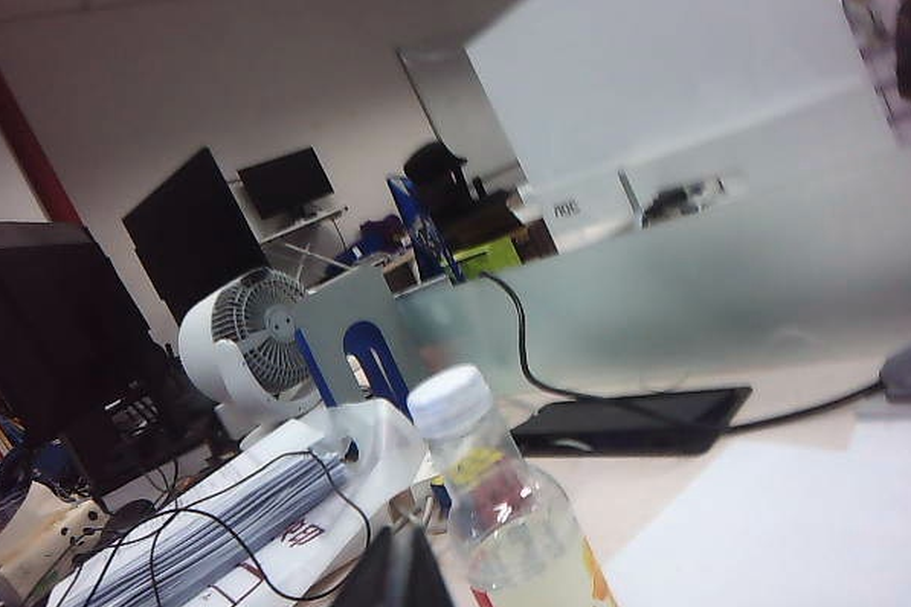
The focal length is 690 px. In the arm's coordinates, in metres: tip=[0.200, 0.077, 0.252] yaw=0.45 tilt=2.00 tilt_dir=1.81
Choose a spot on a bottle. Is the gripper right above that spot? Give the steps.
Bottle: at (518, 526)
Going straight down, the gripper lands: below the picture
Gap right in the picture ≈ -0.016 m
Gap up in the picture ≈ 0.227 m
Picture right, in the arm's axes = (cos(yaw), sin(yaw)) = (cos(0.45), sin(0.45)) = (0.900, 0.435)
Picture up, in the arm's axes = (-sin(yaw), cos(yaw)) = (-0.435, 0.900)
Move = gap right · picture right + gap up · picture up = -0.016 · (0.900, 0.435) + 0.227 · (-0.435, 0.900) = (-0.113, 0.197) m
Goal = tip + move = (0.200, 0.077) + (-0.113, 0.197) = (0.087, 0.274) m
Distance to move = √((-0.113)² + 0.197²) = 0.227 m
Lined up (within 0.02 m)? 0.227 ≥ 0.02, so no
